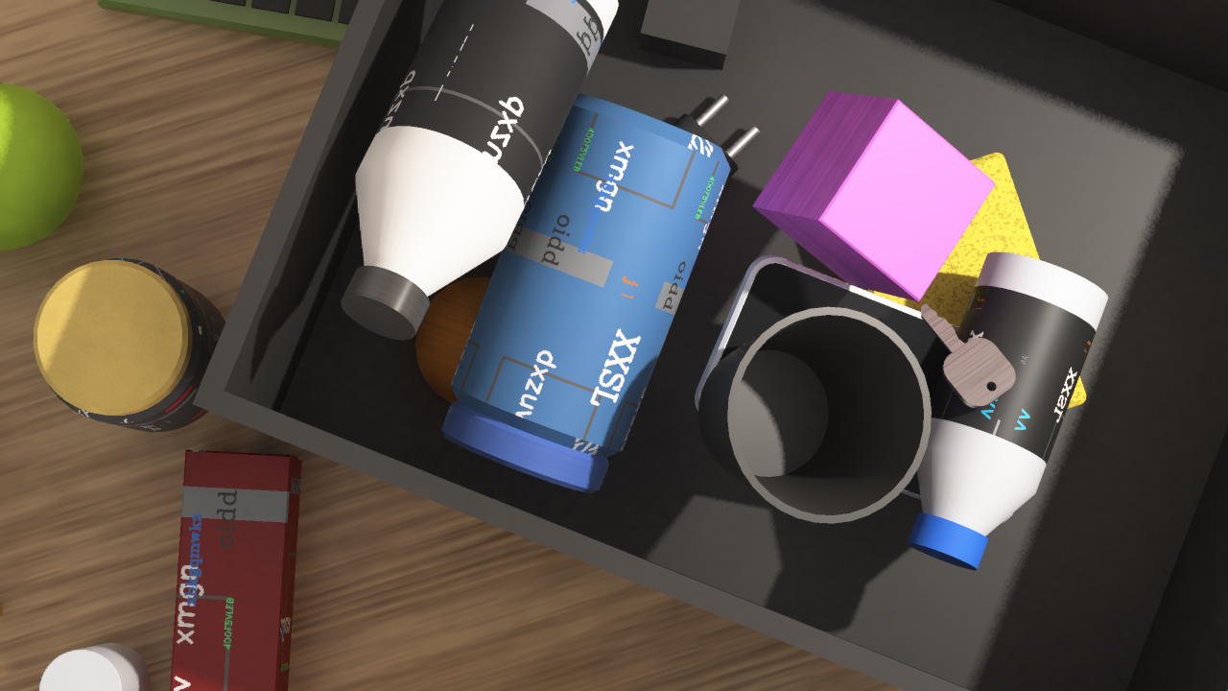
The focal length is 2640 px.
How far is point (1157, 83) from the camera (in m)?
1.15
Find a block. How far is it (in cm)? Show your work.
Pixel: (874, 194)
Opposite edges: (796, 140), (954, 246)
Size in pixels = sqrt((954 - 796)^2 + (246 - 140)^2) = 190 px
True size ≈ 7.7 cm
Distance from the camera = focal length * true size / size in pixels = 2640 * 7.7 / 190 = 107.0 cm
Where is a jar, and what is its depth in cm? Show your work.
Pixel: (585, 295)
Opposite edges: (516, 469), (651, 117)
Size in pixels = sqrt((651 - 516)^2 + (469 - 117)^2) = 377 px
True size ≈ 14.5 cm
Distance from the camera = focal length * true size / size in pixels = 2640 * 14.5 / 377 = 101.5 cm
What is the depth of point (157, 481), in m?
1.14
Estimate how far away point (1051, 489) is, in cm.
113.6
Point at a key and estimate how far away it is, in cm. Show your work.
Pixel: (971, 364)
Opposite edges: (923, 305), (998, 397)
Size in pixels = sqrt((998 - 923)^2 + (397 - 305)^2) = 119 px
True size ≈ 4.7 cm
Distance from the camera = focal length * true size / size in pixels = 2640 * 4.7 / 119 = 104.3 cm
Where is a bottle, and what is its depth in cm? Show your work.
Pixel: (464, 147)
Opposite edges: (386, 113), (534, 184)
Size in pixels = sqrt((534 - 386)^2 + (184 - 113)^2) = 164 px
True size ≈ 6.1 cm
Distance from the camera = focal length * true size / size in pixels = 2640 * 6.1 / 164 = 98.2 cm
